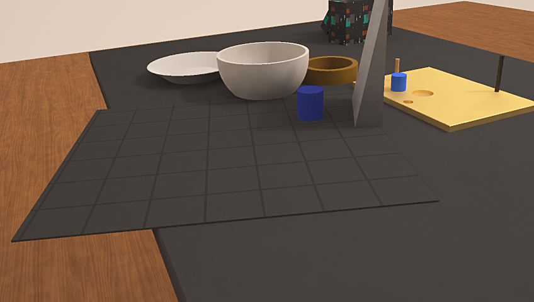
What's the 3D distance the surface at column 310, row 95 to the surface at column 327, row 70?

16 cm

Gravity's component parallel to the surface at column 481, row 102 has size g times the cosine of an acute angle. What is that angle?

90 deg

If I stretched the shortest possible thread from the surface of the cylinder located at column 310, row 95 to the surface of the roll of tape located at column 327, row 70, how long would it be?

12 cm

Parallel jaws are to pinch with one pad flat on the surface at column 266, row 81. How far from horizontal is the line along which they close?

13 deg

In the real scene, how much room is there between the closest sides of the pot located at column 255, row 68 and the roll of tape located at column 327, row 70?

1 cm

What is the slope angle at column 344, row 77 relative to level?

90 deg

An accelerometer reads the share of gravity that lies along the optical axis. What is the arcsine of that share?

25 deg

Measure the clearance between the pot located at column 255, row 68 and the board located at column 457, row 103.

7 cm

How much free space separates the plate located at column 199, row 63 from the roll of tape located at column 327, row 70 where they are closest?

11 cm

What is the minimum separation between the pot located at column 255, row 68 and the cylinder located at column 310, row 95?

5 cm

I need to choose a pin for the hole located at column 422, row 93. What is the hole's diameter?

3 cm

